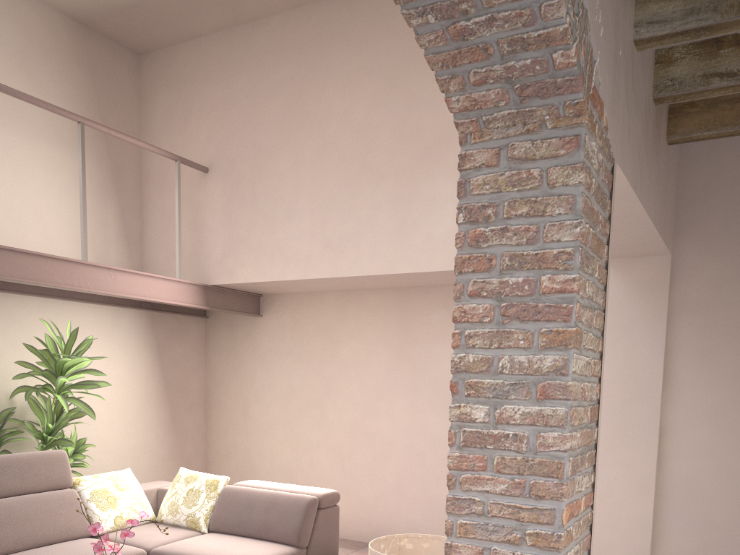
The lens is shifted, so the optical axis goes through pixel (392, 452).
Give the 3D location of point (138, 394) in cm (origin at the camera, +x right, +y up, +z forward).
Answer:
(-230, 53, 595)

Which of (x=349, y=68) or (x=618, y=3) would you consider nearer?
(x=618, y=3)

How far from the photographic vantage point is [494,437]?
2079mm

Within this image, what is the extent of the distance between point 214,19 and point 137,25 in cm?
66

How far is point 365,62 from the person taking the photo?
475cm

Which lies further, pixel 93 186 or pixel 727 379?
pixel 93 186

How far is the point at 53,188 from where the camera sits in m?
5.19

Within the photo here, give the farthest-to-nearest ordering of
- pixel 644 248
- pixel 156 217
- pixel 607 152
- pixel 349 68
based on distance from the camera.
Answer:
pixel 156 217
pixel 349 68
pixel 644 248
pixel 607 152

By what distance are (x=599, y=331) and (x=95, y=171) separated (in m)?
4.96

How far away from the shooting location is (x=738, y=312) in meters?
3.76

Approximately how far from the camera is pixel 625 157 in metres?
2.39

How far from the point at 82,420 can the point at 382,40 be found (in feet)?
12.3

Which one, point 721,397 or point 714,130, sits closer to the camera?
point 714,130

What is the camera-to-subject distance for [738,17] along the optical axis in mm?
2187

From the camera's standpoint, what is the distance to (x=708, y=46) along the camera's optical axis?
106 inches

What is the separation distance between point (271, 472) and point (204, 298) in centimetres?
175

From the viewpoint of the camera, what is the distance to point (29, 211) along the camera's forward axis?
5.03 metres

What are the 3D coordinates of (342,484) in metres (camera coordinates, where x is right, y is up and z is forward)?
(-0.45, -0.29, 5.98)

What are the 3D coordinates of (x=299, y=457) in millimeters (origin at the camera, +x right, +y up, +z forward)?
(-875, -50, 6184)

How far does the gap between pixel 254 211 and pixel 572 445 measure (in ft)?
13.8

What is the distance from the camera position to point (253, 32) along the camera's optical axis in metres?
5.19

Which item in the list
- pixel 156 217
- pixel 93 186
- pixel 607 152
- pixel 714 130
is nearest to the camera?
pixel 607 152

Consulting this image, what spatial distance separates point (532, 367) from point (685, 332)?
236 centimetres
